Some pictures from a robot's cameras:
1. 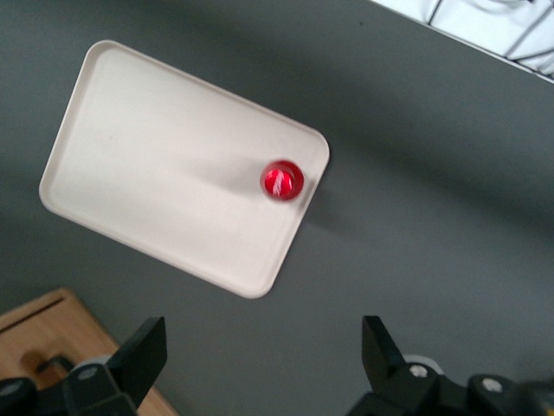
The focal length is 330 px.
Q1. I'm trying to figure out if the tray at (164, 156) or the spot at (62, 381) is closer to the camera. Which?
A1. The spot at (62, 381) is closer.

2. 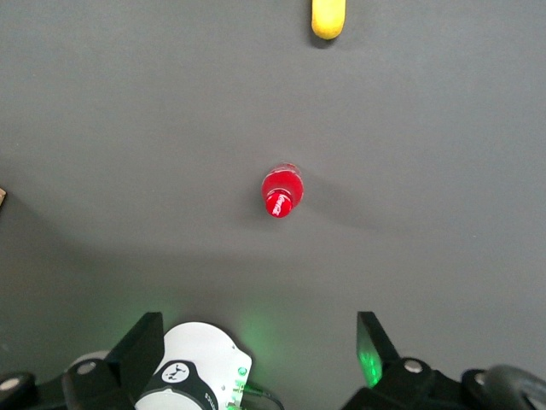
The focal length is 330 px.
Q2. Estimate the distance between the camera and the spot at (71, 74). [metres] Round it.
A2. 0.49 m, roughly.

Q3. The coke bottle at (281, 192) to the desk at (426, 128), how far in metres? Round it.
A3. Around 0.29 m.

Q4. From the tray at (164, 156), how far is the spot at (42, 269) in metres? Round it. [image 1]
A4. ~0.26 m

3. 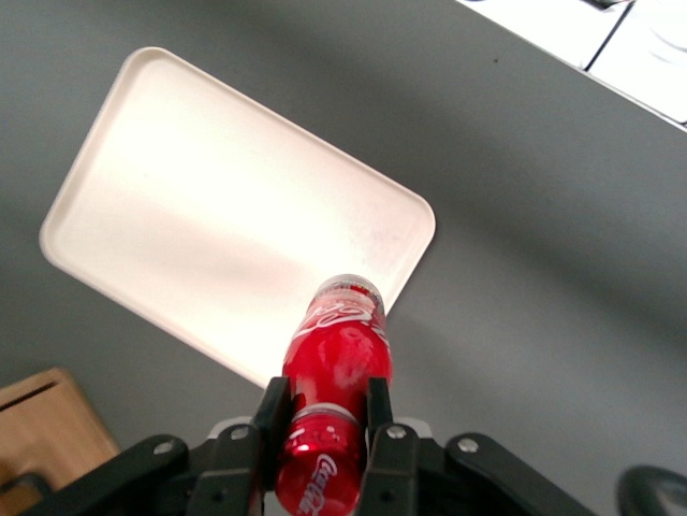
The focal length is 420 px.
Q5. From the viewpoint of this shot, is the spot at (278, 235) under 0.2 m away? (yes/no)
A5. no

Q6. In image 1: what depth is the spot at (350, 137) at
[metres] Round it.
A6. About 0.49 m from the camera.

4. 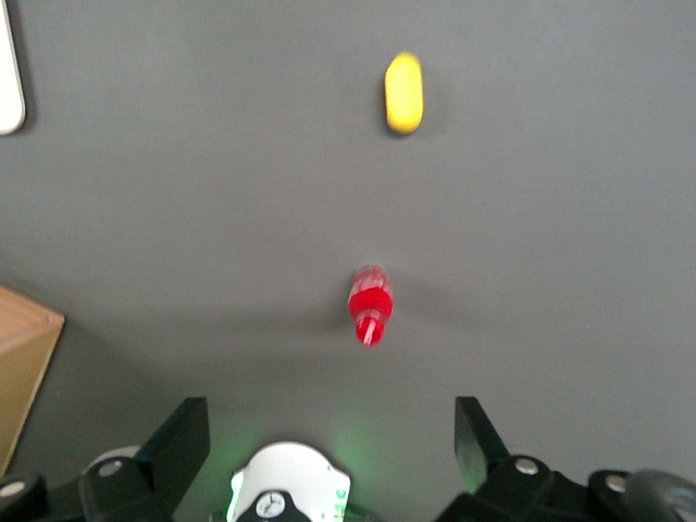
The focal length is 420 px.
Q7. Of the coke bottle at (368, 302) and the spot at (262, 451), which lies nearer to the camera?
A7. Should be the coke bottle at (368, 302).

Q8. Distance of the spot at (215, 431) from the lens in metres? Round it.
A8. Maybe 0.65 m.

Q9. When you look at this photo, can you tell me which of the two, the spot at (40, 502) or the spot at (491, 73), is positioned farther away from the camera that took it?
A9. The spot at (491, 73) is the more distant one.

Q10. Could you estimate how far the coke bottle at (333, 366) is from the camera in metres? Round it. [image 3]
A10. It's about 0.16 m away.

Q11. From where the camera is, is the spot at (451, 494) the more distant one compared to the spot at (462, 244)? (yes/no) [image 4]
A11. yes

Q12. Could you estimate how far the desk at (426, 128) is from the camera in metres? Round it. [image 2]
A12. Roughly 0.49 m from the viewpoint.

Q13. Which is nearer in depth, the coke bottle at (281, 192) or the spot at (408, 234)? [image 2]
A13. That's the coke bottle at (281, 192).

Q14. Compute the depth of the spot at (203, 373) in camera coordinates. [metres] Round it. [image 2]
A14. The depth is 0.48 m.

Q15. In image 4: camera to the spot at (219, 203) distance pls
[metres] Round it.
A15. Depth: 0.57 m.

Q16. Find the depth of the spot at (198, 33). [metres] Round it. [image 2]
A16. Around 0.47 m.

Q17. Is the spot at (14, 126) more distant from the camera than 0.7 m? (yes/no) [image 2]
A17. no

